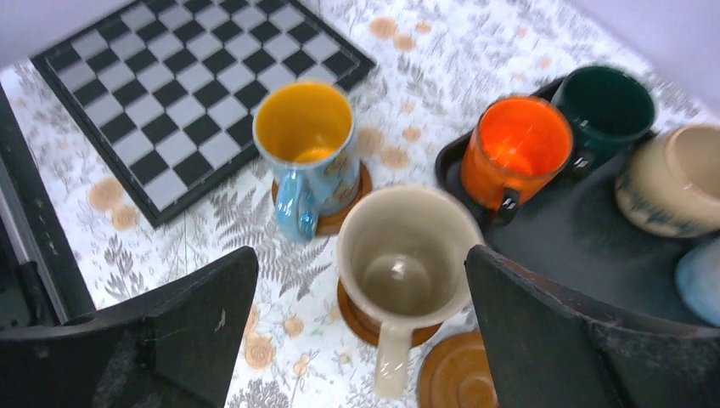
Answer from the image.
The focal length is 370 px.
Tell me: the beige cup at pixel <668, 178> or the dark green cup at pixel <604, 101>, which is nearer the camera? the beige cup
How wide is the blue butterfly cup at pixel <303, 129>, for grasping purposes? 0.069 m
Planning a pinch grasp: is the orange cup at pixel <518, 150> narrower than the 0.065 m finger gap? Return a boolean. false
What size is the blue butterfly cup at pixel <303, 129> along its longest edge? 0.130 m
